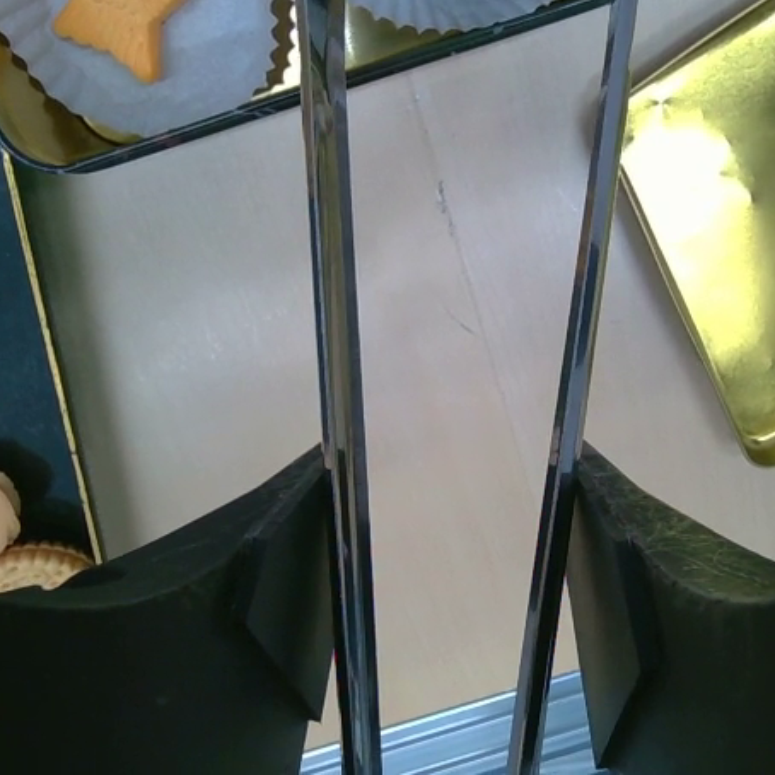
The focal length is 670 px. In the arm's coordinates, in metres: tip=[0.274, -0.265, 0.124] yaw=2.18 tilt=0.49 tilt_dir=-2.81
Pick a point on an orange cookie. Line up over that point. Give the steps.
Orange cookie: pixel (120, 7)
Going straight down, the gripper lands at: (425, 300)
Offset right in the picture ≈ -0.079 m
Offset up in the picture ≈ 0.094 m
Picture right, in the arm's axes = (cos(yaw), sin(yaw)) = (cos(2.18), sin(2.18)) = (-0.572, 0.820)
Picture up, in the arm's axes = (-sin(yaw), cos(yaw)) = (-0.820, -0.572)
Move = offset right * picture right + offset up * picture up = -0.079 * (-0.572, 0.820) + 0.094 * (-0.820, -0.572) = (-0.032, -0.119) m
Goal = tip + move = (0.274, -0.265) + (-0.032, -0.119) = (0.242, -0.384) m
Length of the move = sqrt((-0.032)^2 + (-0.119)^2) = 0.123 m
Lined up before the move (within 0.02 m)? 0.123 >= 0.02, so no
